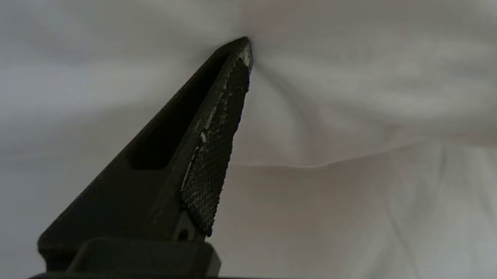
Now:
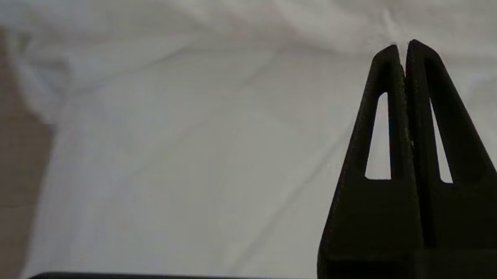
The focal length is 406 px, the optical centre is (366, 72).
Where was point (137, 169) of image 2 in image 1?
out of view
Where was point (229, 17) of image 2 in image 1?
out of view
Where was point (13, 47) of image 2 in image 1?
out of view
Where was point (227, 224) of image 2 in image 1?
out of view
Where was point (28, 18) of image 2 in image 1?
out of view
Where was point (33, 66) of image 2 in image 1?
out of view
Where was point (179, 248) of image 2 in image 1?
out of view
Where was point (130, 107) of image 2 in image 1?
out of view
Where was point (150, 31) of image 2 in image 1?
out of view
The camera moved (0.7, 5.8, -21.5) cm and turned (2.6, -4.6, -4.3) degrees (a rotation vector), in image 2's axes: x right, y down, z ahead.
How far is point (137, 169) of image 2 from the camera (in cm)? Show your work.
Same point in image 1: out of view, so can't triangulate
Estimated depth ≈ 30.9 cm
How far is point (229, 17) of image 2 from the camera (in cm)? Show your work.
Same point in image 1: out of view, so can't triangulate
Estimated depth ≈ 31.8 cm
